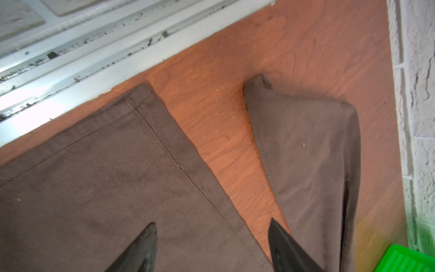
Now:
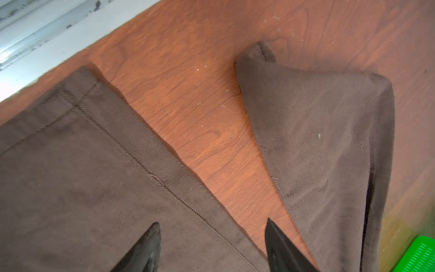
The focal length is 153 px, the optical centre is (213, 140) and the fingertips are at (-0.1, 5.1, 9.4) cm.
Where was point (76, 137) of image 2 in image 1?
[132, 131]
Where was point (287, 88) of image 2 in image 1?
[280, 107]
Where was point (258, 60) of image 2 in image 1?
[261, 86]
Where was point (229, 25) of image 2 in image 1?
[240, 61]
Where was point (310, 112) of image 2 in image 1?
[296, 126]
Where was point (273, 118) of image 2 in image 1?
[270, 128]
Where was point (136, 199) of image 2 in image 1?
[165, 183]
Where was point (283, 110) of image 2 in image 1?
[277, 123]
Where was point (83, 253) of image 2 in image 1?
[120, 224]
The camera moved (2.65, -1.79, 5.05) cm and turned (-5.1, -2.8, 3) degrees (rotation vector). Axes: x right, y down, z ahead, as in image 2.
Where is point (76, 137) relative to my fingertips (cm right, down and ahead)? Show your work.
Match in image 1: (132, 131)
Lens distortion: small
Corrected for the turn = (132, 131) rotated by (5.1, 2.8, -3) degrees = (140, 122)
Disparity in x = 140 - 76 = 64 px
Pixels from centre = 140 - 213 = -73 px
Depth = (focal length · move right - pixels from centre · move ahead) / disparity = (153 · 2.65 - (-73) · 5.05) / 64 = (405.45 - (-368.65)) / 64 = 774.1 / 64 = 12.1 cm
Right of the camera = (x - centre x) · depth / focal length = (76 - 213) · 12.1 / 153 = -10.8 cm
Down from the camera = (y - centre y) · depth / focal length = (137 - 140) · 12.1 / 153 = -0.2 cm
Offset = (right, down, depth) - fingertips = (-10.8, -0.2, 12.1) - (-0.1, 5.1, 9.4) = (-10.7, -5.3, 2.7) cm
Between the fingers? no
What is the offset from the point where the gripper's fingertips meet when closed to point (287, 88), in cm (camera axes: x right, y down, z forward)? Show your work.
Match in image 1: (280, 107)
Lens distortion: small
Corrected for the turn = (280, 107) rotated by (5.1, 2.8, -3) degrees = (289, 88)
Disparity in x = 289 - 287 = 2 px, too small to triangulate
Depth ≈ 14.9 cm
Right of the camera ≈ 7.2 cm
Down from the camera ≈ -4.8 cm
Offset = (right, down, depth) - fingertips = (7.2, -4.8, 14.9) - (-0.1, 5.1, 9.4) = (7.3, -9.9, 5.5) cm
Between the fingers? no
